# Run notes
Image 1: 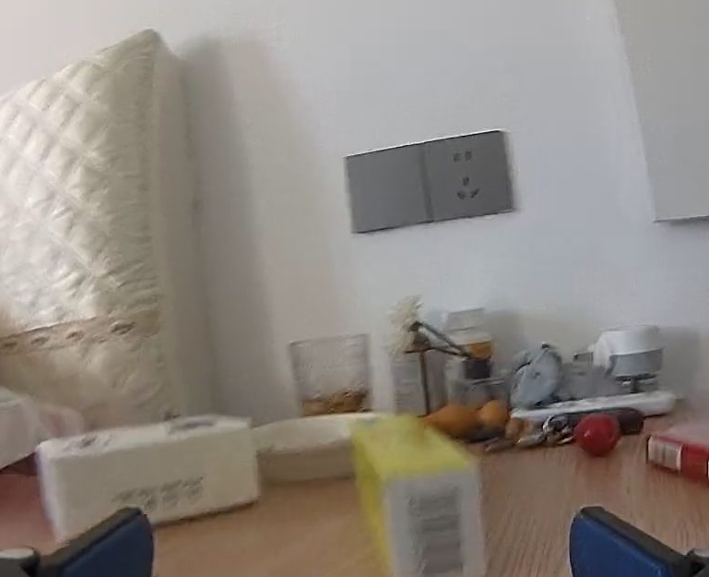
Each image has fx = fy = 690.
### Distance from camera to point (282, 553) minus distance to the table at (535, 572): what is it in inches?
by 2.7 inches

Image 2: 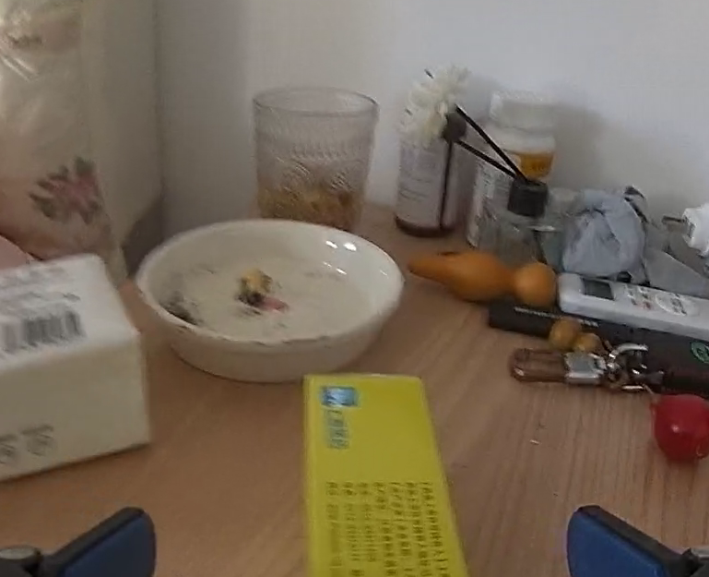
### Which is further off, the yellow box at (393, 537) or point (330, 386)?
Point (330, 386) is deeper.

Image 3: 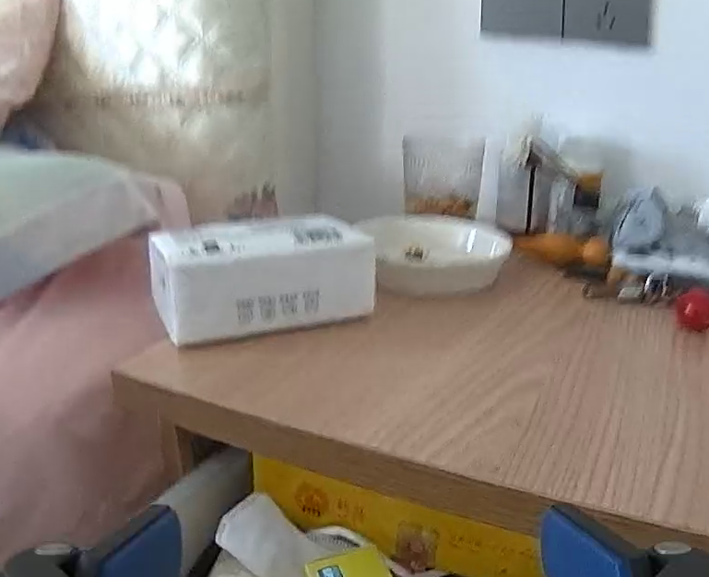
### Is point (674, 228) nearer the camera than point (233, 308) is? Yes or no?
No

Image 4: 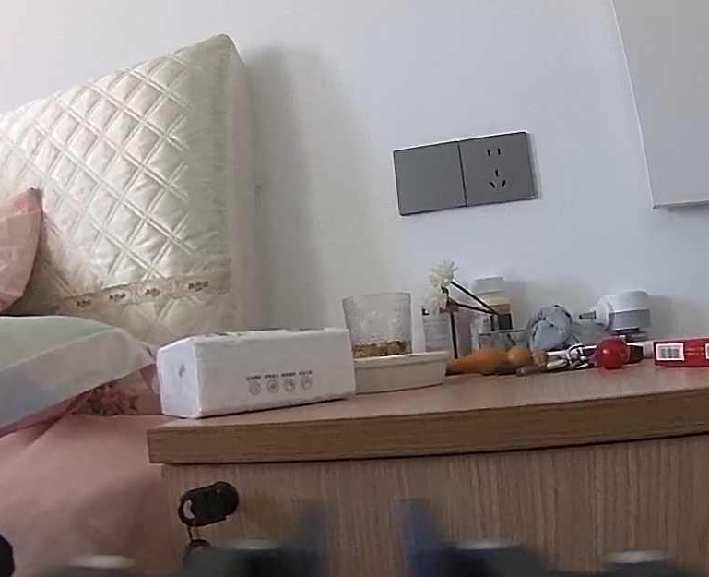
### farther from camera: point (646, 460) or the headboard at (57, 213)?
The headboard at (57, 213) is deeper.

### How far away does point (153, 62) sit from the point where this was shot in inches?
The camera is 35.2 inches from point (153, 62).

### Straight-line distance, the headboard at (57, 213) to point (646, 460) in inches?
The distance is about 32.1 inches.

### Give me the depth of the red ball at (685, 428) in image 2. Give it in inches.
The depth is 10.9 inches.

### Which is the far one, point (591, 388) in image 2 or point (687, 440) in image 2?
Looks like point (591, 388) in image 2.

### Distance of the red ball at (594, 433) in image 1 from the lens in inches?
17.6 inches from the camera.

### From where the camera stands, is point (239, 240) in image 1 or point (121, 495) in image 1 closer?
Point (121, 495) in image 1 sits closer.

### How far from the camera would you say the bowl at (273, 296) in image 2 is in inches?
About 15.1 inches.

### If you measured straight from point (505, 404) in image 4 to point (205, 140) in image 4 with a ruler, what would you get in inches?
About 24.0 inches.

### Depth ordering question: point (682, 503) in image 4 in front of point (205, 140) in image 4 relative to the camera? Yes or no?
Yes

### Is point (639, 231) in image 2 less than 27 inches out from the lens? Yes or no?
Yes

